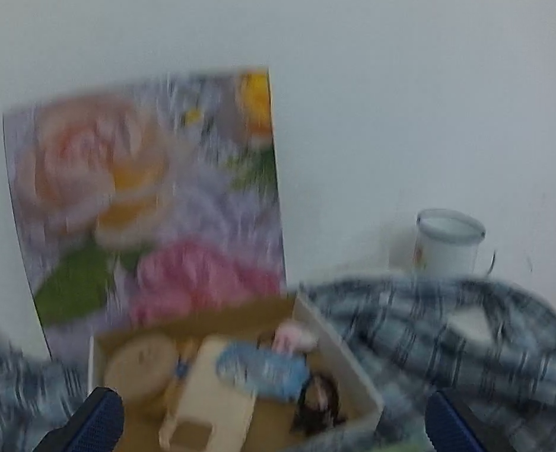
**Question:** Next, the distance between the point at x=415, y=303 and the round tan disc at x=140, y=366. In inches, please. Round it.
**Answer:** 12 in

**Question:** Which of the cream phone case at x=210, y=407 and the point at x=437, y=48 is the camera farther from?
**Answer:** the point at x=437, y=48

**Question:** Need the closer of the point at x=233, y=287 and the open box at x=369, y=407 to the camera.
**Answer:** the open box at x=369, y=407

**Question:** If I drew a straight line from the open box at x=369, y=407 to the blue pack at x=264, y=370, how long would it be (inches)? Round it.
**Answer:** 4 in

**Question:** Given the round tan disc at x=140, y=366 and the point at x=415, y=303, return the one closer to the camera.
**Answer:** the round tan disc at x=140, y=366

**Question:** Compared with the blue pack at x=264, y=370, is the point at x=278, y=12 farther from the camera? True or false?
**Answer:** true

**Question:** Camera distance of the point at x=499, y=357 (inches)? Round it.
**Answer:** 13 in

**Question:** Could you estimate how far the point at x=152, y=48 is from the camera (inches)? Round it.
**Answer:** 14 in

